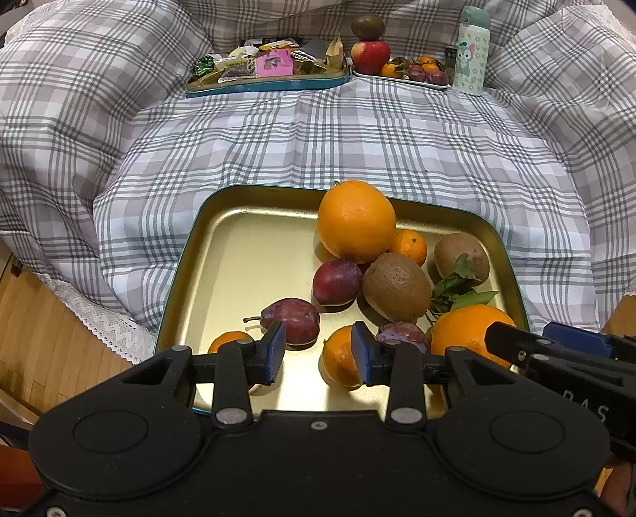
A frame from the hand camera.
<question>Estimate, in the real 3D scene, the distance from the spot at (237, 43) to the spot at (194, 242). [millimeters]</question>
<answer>As the crow flies, the spot at (237, 43) to the spot at (194, 242) is 565 millimeters.</answer>
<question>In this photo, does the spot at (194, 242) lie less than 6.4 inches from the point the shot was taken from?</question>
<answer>No</answer>
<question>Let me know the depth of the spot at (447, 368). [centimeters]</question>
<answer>In camera coordinates, the spot at (447, 368) has a depth of 8.7 centimeters.</answer>
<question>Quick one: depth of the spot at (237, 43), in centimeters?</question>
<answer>Looking through the camera, the spot at (237, 43) is about 53.1 centimeters away.</answer>
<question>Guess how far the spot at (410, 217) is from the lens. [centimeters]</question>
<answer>The camera sees the spot at (410, 217) at a depth of 29.9 centimeters.</answer>
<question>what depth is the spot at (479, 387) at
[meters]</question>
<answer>In camera coordinates, the spot at (479, 387) has a depth of 0.066 meters.</answer>
